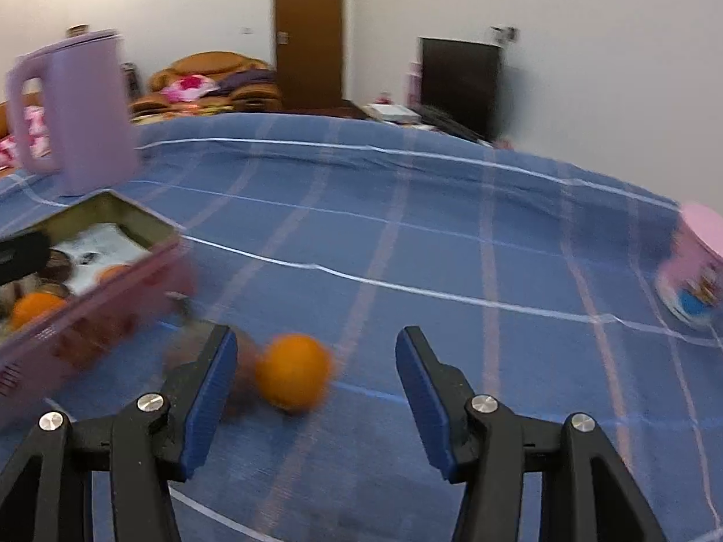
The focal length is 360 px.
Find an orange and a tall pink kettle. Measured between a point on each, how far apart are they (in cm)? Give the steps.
Orange: at (296, 366), depth ≈ 16.0 cm
Tall pink kettle: at (93, 144), depth ≈ 39.3 cm
Difference across the image ≈ 34.0 cm
Depth difference = 39.3 − 16.0 = 23.3 cm
Total distance = √(difference across the image² + depth difference²) = √(34.0² + 23.3²) = 41.2 cm
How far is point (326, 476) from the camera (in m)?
0.136
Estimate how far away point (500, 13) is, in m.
1.269
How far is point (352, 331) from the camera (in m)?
0.215
